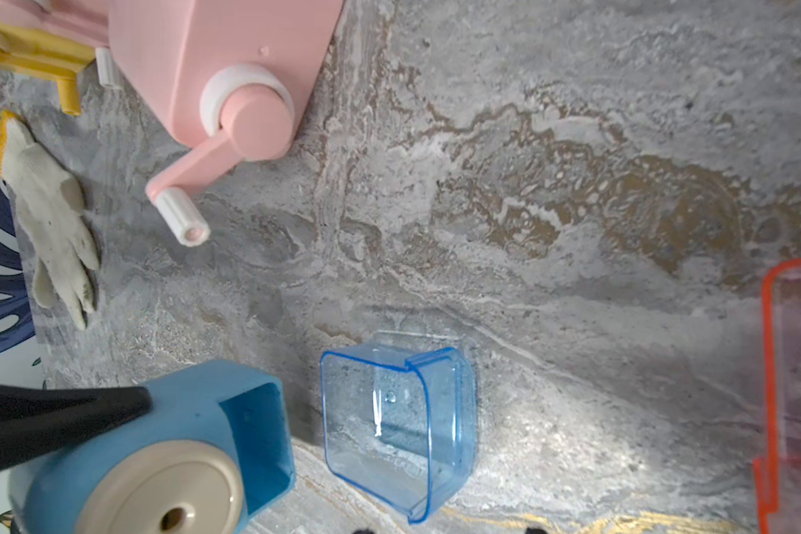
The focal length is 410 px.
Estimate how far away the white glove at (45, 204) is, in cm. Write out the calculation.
Actual span: about 20.0 cm
Edges: (22, 121), (81, 328)
Apparent span = sqrt((81 - 22)^2 + (328 - 121)^2) = 215 px
Depth = focal length * actual span / apparent span = 410 * 20.0 / 215 = 38.1 cm
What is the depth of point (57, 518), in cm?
12.1
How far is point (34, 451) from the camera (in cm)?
12.4
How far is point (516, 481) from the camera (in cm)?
15.2
